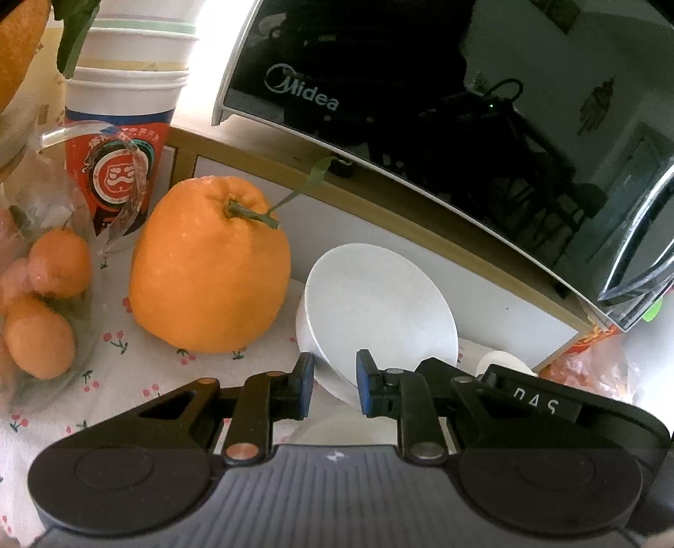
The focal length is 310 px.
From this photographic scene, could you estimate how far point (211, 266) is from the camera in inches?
5.97

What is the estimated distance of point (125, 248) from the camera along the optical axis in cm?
19.6

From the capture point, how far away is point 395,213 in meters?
0.26

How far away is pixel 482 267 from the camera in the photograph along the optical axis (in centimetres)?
28.5

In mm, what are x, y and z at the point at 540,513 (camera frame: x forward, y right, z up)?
(34, 36, -39)

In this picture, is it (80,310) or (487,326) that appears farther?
(487,326)

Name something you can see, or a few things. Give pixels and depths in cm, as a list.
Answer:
- large orange (211, 270): 15.2 cm

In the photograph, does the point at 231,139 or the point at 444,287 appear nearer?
the point at 231,139

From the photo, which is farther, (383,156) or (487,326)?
(487,326)

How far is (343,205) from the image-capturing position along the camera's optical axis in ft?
0.82

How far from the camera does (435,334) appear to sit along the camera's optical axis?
20.0 centimetres

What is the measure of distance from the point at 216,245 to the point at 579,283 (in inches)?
12.11

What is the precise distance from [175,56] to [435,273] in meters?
0.28

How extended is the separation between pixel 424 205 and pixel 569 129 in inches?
6.14

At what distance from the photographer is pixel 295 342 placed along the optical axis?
9.00 inches

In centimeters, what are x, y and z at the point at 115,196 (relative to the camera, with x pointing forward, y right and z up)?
(16.6, -14.7, 6.0)

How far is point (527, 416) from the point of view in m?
0.07

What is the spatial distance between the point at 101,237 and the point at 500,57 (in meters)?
0.28
